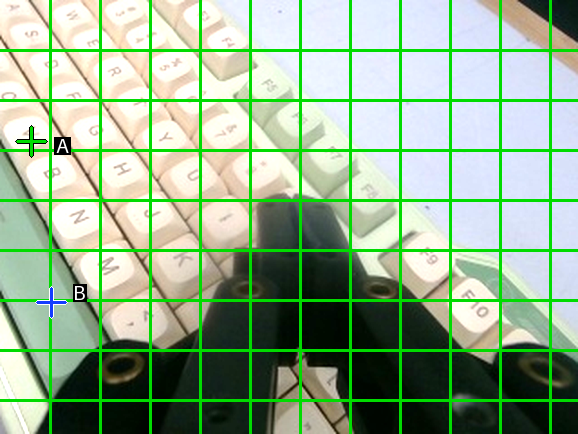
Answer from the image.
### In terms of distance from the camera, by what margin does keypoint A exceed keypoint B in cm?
2.1 cm.

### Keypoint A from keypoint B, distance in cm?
5.6 cm.

